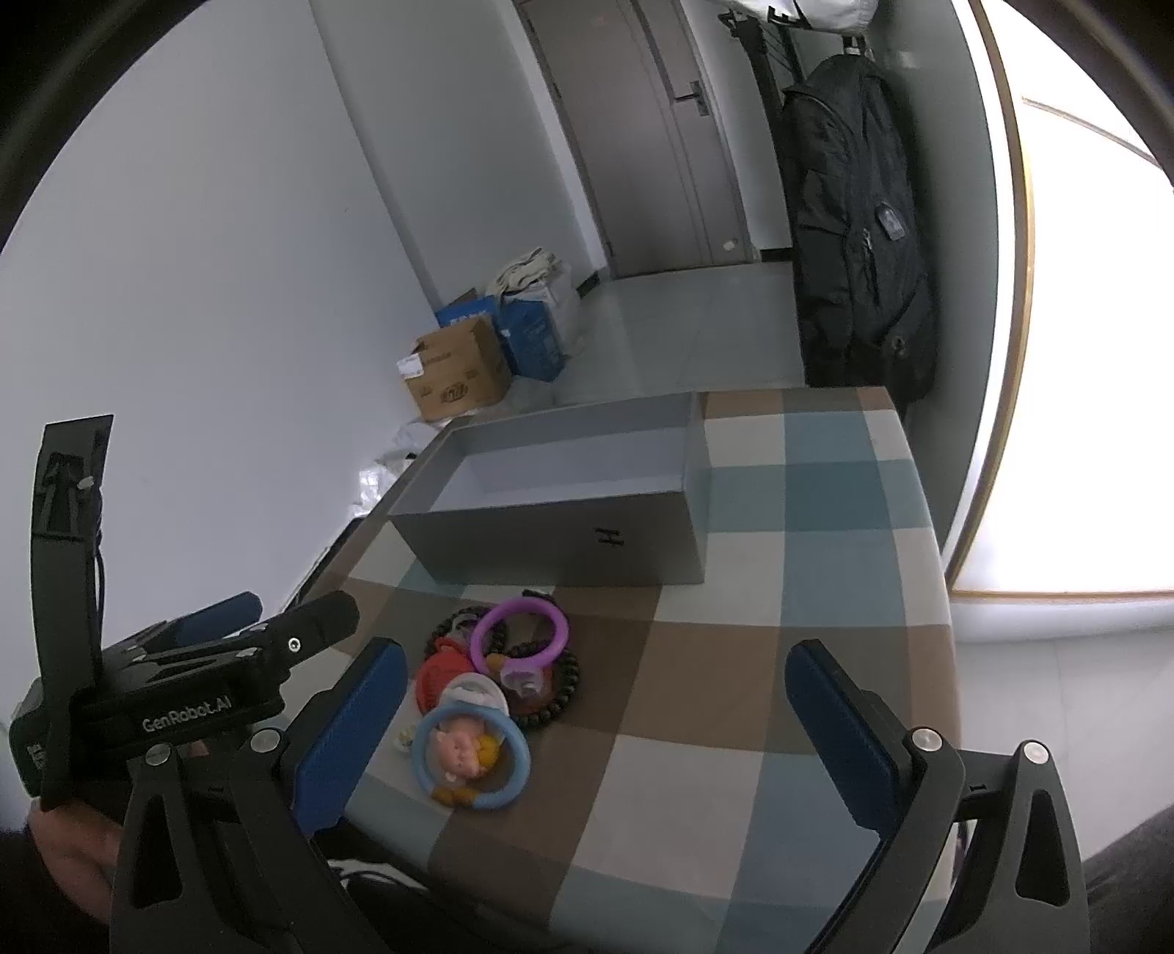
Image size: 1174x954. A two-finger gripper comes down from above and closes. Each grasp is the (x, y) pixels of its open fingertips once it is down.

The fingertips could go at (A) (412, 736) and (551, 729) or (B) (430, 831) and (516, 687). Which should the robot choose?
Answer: A

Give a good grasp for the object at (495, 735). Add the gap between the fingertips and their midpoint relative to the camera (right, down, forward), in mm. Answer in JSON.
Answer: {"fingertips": [[404, 752], [558, 761]], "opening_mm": 84, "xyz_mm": [-58, 114, 180]}

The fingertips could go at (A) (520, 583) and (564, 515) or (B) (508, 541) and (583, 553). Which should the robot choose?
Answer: A

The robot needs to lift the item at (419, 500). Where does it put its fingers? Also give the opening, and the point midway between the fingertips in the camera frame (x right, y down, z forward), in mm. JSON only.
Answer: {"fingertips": [[674, 481], [721, 486]], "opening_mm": 27, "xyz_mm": [53, -14, 240]}

